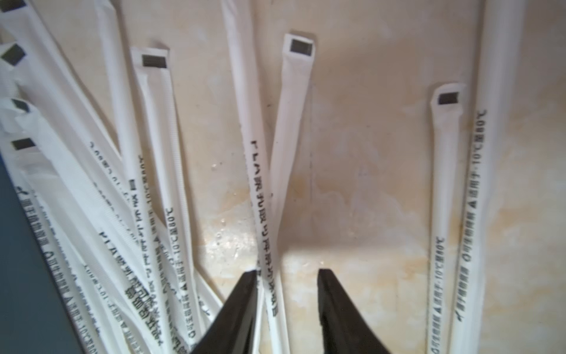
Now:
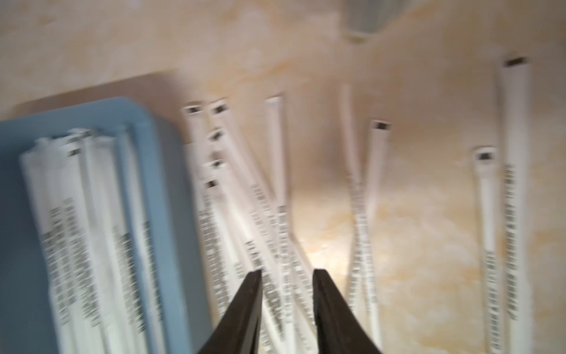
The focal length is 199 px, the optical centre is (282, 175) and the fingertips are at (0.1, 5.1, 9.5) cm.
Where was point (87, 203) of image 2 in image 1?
out of view
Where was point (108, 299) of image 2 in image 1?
out of view
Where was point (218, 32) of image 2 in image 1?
out of view
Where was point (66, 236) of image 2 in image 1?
out of view
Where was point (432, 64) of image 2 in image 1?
out of view
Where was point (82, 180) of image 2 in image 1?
out of view
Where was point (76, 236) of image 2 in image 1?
out of view
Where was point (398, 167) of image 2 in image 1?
[323, 117]
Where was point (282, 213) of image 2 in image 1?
[136, 191]
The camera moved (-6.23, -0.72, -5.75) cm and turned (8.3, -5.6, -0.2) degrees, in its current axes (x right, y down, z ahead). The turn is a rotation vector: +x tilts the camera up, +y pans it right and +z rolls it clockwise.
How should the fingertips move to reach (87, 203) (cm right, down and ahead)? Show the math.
In image 1: out of view, so can't triangulate
Depth ≈ 18.8 cm
Right of the camera ≈ -18.5 cm
Down from the camera ≈ 2.5 cm
Offset = (right, down, depth) − fingertips = (-18.5, 2.5, 18.8) − (0.1, 5.1, 9.5) = (-18.6, -2.6, 9.3) cm
Would closing now pinch that exact spot? no
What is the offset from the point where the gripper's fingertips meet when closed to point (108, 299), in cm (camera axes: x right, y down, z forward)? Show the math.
In image 1: out of view, so can't triangulate
Depth ≈ 19.5 cm
Right of the camera ≈ -17.1 cm
Down from the camera ≈ 11.4 cm
Offset = (right, down, depth) − fingertips = (-17.1, 11.4, 19.5) − (0.1, 5.1, 9.5) = (-17.2, 6.3, 10.0) cm
Would closing now pinch that exact spot? no
